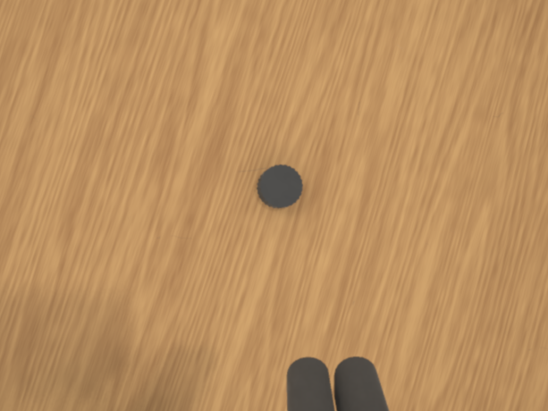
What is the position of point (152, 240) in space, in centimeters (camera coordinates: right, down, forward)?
(-6.4, 1.9, 27.8)

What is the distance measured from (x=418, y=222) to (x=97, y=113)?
0.608ft

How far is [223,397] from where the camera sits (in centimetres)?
28.2

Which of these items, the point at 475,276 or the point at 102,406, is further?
the point at 475,276

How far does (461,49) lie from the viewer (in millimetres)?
310

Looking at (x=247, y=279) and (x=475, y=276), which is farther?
(x=475, y=276)

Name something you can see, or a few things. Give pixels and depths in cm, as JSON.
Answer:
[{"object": "cap", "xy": [280, 186], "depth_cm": 27.6}]

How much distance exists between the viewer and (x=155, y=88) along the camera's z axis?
0.923 ft

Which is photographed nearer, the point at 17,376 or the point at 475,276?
the point at 17,376

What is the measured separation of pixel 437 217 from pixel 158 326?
166mm

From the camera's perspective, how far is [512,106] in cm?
31.4

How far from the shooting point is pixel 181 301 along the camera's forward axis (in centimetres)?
28.0

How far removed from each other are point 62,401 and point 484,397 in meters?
0.232

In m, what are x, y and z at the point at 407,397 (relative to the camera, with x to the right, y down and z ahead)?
(0.075, 0.108, 0.298)

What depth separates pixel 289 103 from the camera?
29.2 centimetres

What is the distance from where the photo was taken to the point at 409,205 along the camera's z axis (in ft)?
0.989

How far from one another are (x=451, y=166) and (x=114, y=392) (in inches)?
8.73

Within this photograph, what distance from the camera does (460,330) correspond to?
304mm
